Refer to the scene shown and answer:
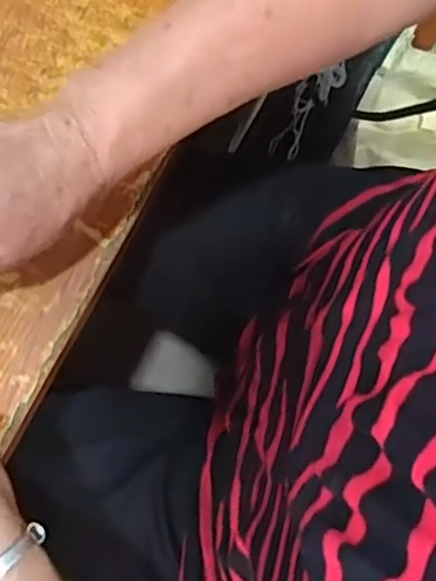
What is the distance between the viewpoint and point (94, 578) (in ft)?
1.437

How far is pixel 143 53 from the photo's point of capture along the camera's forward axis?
0.300 meters

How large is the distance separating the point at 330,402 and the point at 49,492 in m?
0.229

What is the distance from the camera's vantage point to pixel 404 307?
0.273 m

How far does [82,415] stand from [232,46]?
11.17 inches

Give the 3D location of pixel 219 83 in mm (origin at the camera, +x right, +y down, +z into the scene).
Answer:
(-1, -94, 301)

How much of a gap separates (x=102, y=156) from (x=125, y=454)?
0.239 metres

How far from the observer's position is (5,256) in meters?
0.303

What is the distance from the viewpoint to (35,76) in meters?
0.405

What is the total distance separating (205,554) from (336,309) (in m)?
0.204

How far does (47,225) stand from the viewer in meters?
0.298

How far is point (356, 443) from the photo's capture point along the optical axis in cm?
27.2

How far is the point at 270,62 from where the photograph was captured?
30.3cm

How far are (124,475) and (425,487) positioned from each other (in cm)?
26.3

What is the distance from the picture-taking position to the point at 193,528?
44.8 centimetres

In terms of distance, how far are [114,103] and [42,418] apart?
0.253 metres

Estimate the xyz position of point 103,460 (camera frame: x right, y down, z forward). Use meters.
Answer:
(-0.080, 0.116, 0.457)

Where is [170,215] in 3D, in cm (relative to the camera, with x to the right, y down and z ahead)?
(-3.7, -5.6, 49.3)
